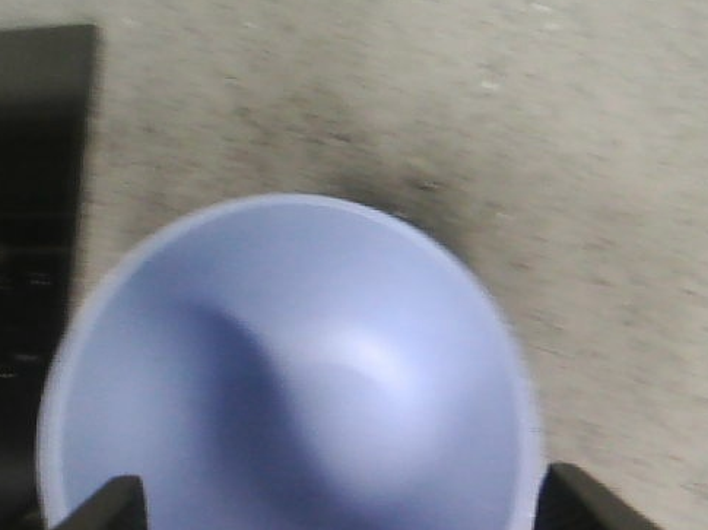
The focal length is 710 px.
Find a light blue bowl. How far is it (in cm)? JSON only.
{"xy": [304, 375], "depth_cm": 28.1}
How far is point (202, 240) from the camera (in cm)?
23.8
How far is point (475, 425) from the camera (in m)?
0.237
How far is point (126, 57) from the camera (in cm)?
34.2
